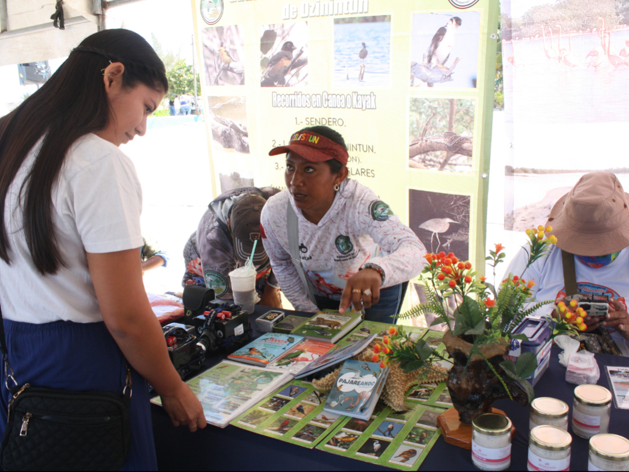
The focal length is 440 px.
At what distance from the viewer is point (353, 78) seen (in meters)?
2.65

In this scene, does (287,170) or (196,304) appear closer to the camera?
(196,304)

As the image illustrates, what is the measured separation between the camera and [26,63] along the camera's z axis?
399 centimetres

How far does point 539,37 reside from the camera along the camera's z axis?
7.10 ft

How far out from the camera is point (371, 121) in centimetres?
265

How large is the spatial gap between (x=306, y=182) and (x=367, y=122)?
0.86 meters

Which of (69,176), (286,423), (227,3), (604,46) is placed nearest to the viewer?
(69,176)

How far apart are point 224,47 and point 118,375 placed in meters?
2.68

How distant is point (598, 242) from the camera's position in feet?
5.70

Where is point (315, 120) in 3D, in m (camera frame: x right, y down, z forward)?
(0.00, -0.75, 2.85)

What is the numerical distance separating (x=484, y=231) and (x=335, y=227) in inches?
35.2

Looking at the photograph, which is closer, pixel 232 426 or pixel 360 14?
pixel 232 426

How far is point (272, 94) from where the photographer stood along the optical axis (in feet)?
9.74

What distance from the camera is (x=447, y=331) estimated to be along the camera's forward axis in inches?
40.8

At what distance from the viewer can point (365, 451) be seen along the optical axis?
1014mm

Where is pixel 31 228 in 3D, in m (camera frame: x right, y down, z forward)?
(-0.56, -0.02, 0.88)

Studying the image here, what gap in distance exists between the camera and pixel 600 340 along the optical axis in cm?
160

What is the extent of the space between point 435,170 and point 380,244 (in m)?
0.76

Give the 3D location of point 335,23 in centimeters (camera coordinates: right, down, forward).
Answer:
(13, -128, 263)

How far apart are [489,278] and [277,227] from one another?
4.54 ft

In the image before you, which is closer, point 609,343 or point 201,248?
point 609,343

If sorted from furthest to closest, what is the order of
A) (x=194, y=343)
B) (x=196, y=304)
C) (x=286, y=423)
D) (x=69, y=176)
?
(x=196, y=304) > (x=194, y=343) > (x=286, y=423) > (x=69, y=176)

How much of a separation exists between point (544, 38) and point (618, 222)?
101 centimetres
